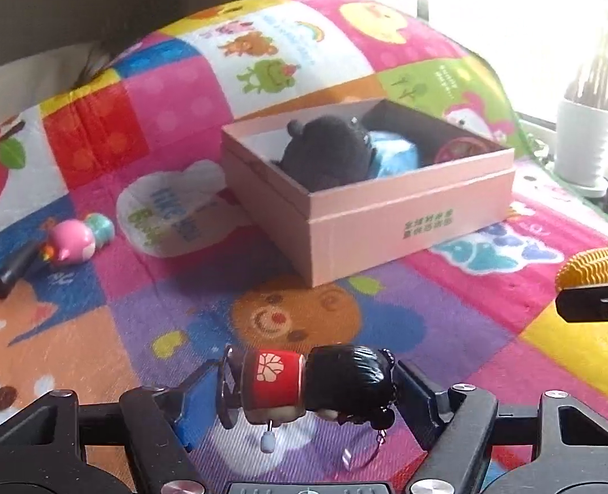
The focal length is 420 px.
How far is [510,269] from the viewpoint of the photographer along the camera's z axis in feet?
0.960

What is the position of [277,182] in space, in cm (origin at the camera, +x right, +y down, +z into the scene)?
(-1.8, -4.5, 29.4)

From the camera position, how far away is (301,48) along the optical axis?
0.497 m

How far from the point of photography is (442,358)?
0.225 meters

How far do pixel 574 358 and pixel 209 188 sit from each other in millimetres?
368

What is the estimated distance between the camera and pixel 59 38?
0.942 meters

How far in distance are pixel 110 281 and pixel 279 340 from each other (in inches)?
6.07

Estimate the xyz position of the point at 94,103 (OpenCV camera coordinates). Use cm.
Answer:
(-22.6, -15.7, 40.2)

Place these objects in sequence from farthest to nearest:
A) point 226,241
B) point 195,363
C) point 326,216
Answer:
point 226,241 → point 326,216 → point 195,363

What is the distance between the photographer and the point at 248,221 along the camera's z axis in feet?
1.234

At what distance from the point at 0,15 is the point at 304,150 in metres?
1.123

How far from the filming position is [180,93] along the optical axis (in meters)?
0.434

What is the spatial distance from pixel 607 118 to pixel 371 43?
1401 mm

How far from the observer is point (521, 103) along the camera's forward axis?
222.7 cm

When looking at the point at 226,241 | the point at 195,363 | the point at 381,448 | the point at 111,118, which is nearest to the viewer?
the point at 381,448

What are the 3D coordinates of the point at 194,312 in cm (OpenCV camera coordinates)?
(-7.3, 4.3, 27.4)

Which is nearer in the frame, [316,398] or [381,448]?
[316,398]

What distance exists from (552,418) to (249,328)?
0.203m

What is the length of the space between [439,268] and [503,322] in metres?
0.069

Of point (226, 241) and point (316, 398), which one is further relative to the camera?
point (226, 241)

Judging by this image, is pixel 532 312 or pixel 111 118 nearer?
pixel 532 312

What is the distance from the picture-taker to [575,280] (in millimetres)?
187

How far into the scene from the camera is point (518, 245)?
0.321m
